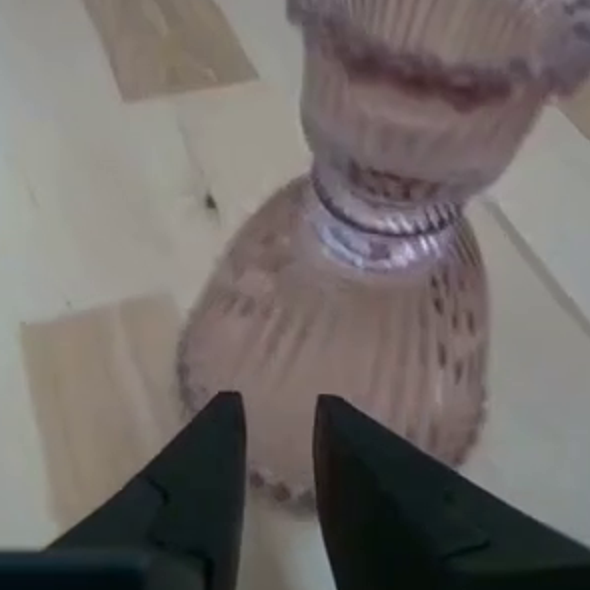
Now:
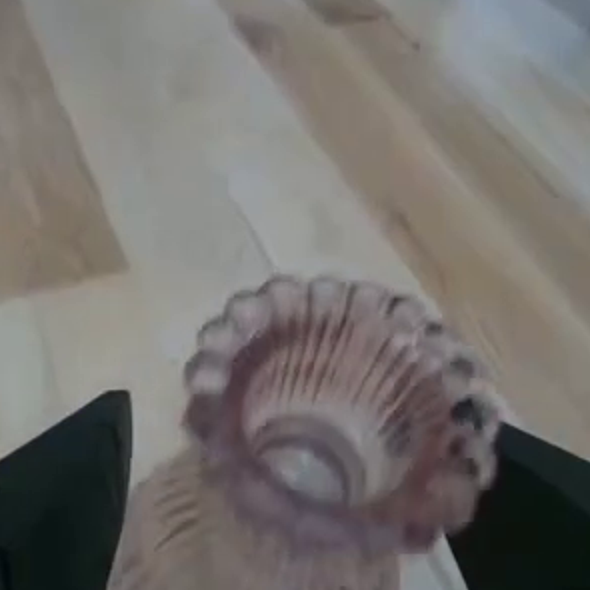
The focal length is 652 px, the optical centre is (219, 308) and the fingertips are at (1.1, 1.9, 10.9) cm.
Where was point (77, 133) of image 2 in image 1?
out of view
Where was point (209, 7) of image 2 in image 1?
out of view
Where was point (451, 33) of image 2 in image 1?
out of view
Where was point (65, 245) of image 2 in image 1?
[197, 58]
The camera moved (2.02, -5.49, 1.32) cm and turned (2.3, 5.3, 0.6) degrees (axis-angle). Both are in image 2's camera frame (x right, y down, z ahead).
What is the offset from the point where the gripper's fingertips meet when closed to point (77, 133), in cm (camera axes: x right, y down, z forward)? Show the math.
Match in image 1: out of view, so can't triangulate
Estimated depth ≈ 23.9 cm
Right of the camera = (x - centre x) · depth / focal length = (77 - 219) · 23.9 / 652 = -5.2 cm
Down from the camera = (y - centre y) · depth / focal length = (133 - 308) · 23.9 / 652 = -6.4 cm
From the fingertips = (right, down, depth) - fingertips = (-5.2, -6.4, 23.9) - (1.1, 1.9, 10.9) = (-6.3, -8.3, 13.0) cm
Between the fingers? no
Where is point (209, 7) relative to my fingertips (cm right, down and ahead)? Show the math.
Match in image 1: out of view, so can't triangulate
Estimated depth ≈ 29.9 cm
Right of the camera = (x - centre x) · depth / focal length = (209 - 219) · 29.9 / 652 = -0.5 cm
Down from the camera = (y - centre y) · depth / focal length = (7 - 308) · 29.9 / 652 = -13.8 cm
From the fingertips = (right, down, depth) - fingertips = (-0.5, -13.8, 29.9) - (1.1, 1.9, 10.9) = (-1.6, -15.7, 19.0) cm
Between the fingers? no
